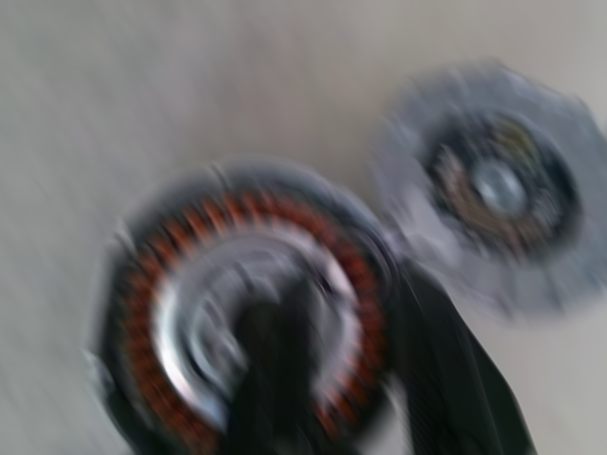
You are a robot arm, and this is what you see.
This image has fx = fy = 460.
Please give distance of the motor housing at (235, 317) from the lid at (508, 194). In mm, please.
Around 97 mm.
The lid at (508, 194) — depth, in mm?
Around 151 mm.
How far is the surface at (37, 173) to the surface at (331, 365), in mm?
Around 112 mm.
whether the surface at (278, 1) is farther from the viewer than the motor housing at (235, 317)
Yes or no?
Yes.
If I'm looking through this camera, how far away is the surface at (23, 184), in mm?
Around 145 mm.
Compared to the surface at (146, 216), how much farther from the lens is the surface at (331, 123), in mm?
Around 49 mm.
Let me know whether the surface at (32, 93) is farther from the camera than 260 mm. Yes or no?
No.
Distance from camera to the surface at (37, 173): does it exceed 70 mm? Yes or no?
Yes.
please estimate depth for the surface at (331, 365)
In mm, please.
Around 109 mm.
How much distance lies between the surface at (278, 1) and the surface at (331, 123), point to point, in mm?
Around 58 mm.
